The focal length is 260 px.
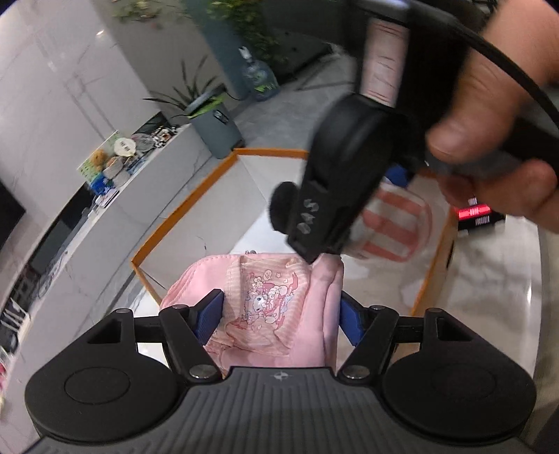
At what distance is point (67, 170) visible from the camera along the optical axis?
119.8cm

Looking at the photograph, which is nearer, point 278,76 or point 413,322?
point 413,322

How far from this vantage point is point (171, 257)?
0.326m

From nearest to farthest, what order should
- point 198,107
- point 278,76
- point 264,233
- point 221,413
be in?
point 221,413
point 264,233
point 198,107
point 278,76

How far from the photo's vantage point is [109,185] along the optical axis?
4.671ft

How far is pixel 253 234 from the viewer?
1.246ft

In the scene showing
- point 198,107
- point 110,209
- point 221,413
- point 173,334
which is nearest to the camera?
point 221,413

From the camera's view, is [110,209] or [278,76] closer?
[110,209]

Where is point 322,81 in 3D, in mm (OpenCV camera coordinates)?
(361, -1335, 1993)

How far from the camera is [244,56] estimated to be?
1965mm

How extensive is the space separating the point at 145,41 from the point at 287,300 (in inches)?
85.51

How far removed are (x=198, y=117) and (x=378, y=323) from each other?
5.413 ft

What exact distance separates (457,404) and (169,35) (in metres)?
2.360

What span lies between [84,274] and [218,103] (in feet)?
4.297

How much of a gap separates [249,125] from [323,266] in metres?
1.987

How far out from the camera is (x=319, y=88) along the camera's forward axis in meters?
1.872

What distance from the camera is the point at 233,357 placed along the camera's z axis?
0.123 m

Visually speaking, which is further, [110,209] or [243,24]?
[243,24]

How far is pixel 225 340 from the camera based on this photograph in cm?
12.6

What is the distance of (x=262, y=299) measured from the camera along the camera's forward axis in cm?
13.4

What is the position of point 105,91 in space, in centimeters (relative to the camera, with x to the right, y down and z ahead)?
(-118.2, -96.0, 126.5)

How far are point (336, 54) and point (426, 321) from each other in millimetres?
3423

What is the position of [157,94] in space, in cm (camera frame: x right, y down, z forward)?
(-91.1, -102.8, 157.2)
